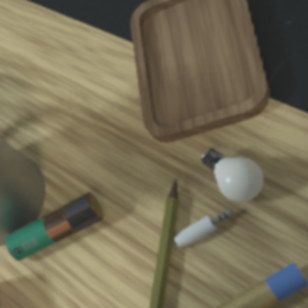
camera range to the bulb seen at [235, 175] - 0.33 metres
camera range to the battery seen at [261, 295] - 0.31 metres
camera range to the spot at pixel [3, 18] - 0.50 metres
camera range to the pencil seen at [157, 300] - 0.33 metres
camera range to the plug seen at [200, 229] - 0.34 metres
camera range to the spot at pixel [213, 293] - 0.33 metres
